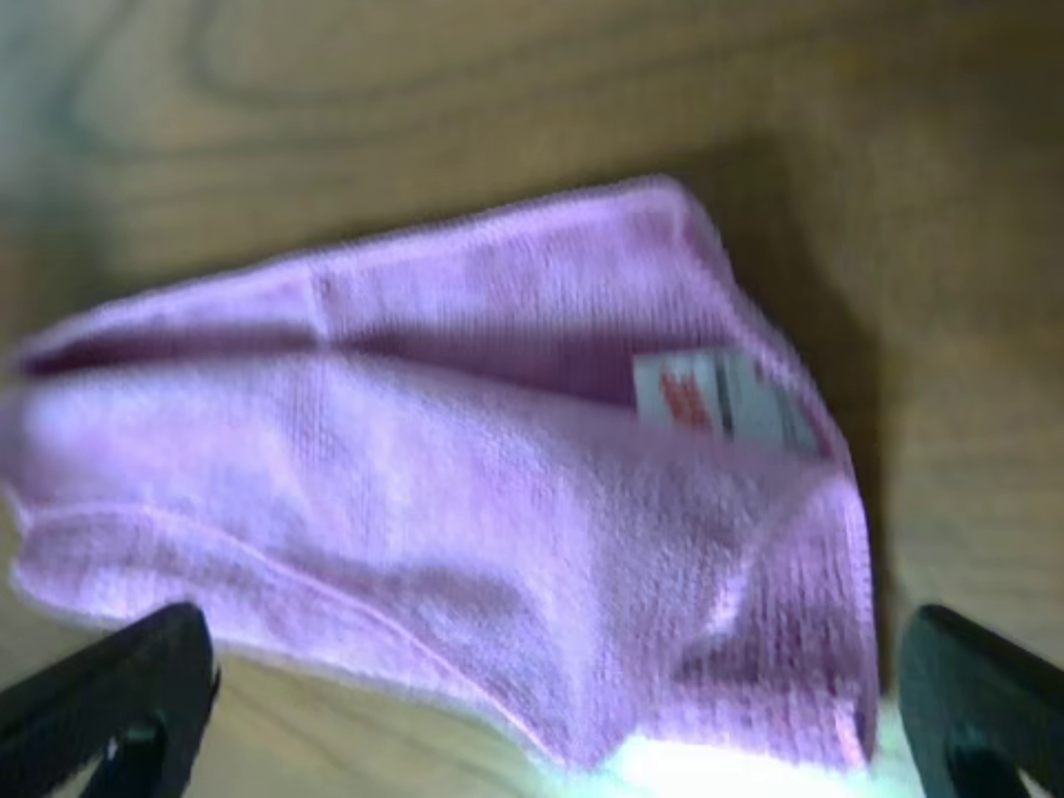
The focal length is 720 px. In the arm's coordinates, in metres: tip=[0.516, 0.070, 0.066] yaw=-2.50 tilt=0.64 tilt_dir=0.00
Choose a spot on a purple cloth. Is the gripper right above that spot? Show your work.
Purple cloth: pixel (322, 444)
Spot straight below the gripper: (679, 563)
Gap right in the image ≈ -0.113 m
Gap up in the image ≈ 0.014 m
Image right, in the arm's axes = (cos(yaw), sin(yaw)) = (cos(-2.50), sin(-2.50)) = (-0.801, -0.598)
Image up, in the arm's axes = (-sin(yaw), cos(yaw)) = (0.598, -0.801)
Move = gap right × image right + gap up × image up = -0.113 × (-0.801, -0.598) + 0.014 × (0.598, -0.801) = (0.099, 0.056) m
Goal = tip + move = (0.516, 0.070) + (0.099, 0.056) = (0.615, 0.126) m
Distance to move = √(0.099² + 0.056²) = 0.114 m
Lined up (within 0.02 m)? 0.114 ≥ 0.02, so no
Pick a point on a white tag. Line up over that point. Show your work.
White tag: pixel (708, 391)
Spot straight below the gripper: (679, 563)
Gap right in the image ≈ -0.002 m
Gap up in the image ≈ 0.033 m
Image right, in the arm's axes = (cos(yaw), sin(yaw)) = (cos(-2.50), sin(-2.50)) = (-0.801, -0.598)
Image up, in the arm's axes = (-sin(yaw), cos(yaw)) = (0.598, -0.801)
Move = gap right × image right + gap up × image up = -0.002 × (-0.801, -0.598) + 0.033 × (0.598, -0.801) = (0.021, -0.025) m
Goal = tip + move = (0.516, 0.070) + (0.021, -0.025) = (0.537, 0.045) m
Distance to move = √(0.021² + (-0.025)²) = 0.033 m
Lined up already (within 0.02 m)? 0.033 ≥ 0.02, so no
